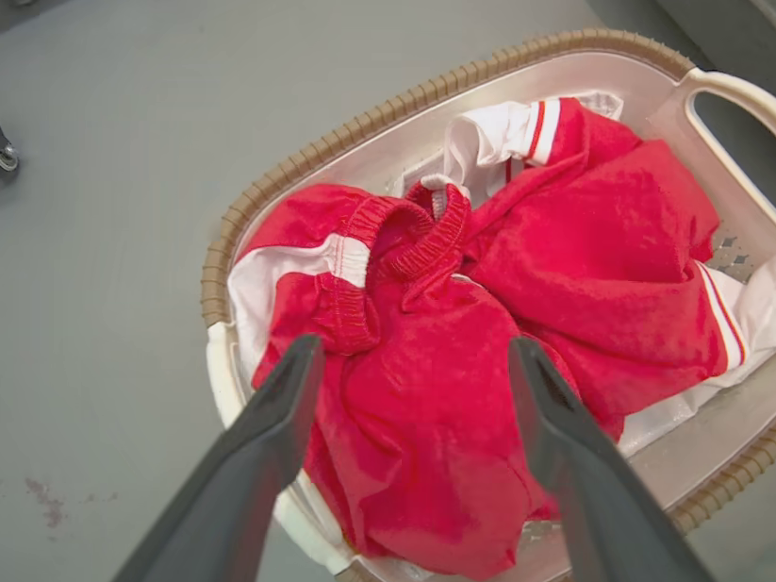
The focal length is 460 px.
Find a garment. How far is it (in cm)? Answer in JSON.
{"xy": [345, 267], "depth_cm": 22.8}
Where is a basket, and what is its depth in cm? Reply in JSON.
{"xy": [705, 460], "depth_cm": 21.7}
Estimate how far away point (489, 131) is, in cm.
23.8
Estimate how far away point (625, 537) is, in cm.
6.4
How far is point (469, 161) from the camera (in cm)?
25.0
